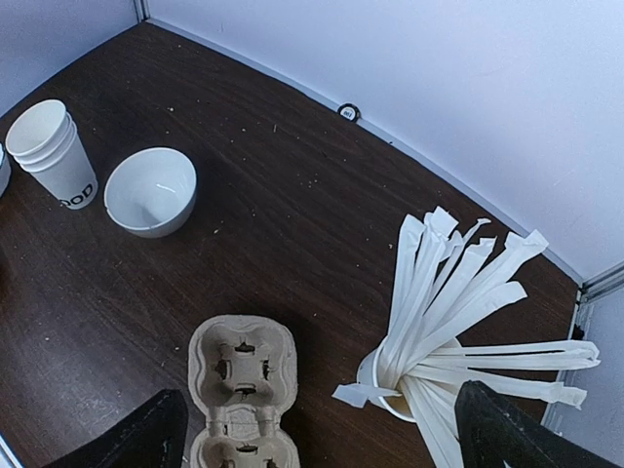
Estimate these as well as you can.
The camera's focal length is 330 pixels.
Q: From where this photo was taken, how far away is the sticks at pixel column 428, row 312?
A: 0.214 m.
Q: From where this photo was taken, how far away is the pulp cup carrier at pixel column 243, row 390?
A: 0.319 m.
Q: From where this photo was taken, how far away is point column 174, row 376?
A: 0.315 m.
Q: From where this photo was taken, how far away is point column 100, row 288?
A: 0.345 m.
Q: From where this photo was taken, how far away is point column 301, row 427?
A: 0.311 m.
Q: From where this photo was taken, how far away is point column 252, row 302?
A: 0.369 m.
